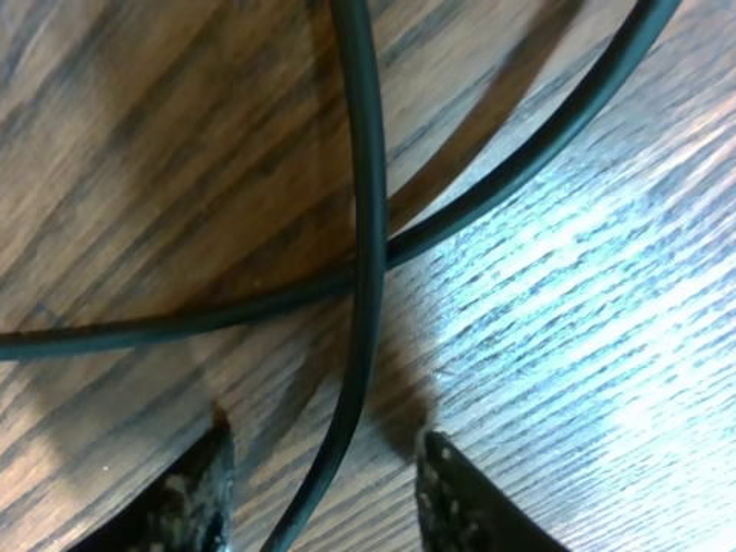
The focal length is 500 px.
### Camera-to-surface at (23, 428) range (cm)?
8.7 cm

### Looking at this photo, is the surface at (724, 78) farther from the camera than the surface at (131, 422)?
nope

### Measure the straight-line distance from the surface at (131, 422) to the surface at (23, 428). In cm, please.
2.0 cm

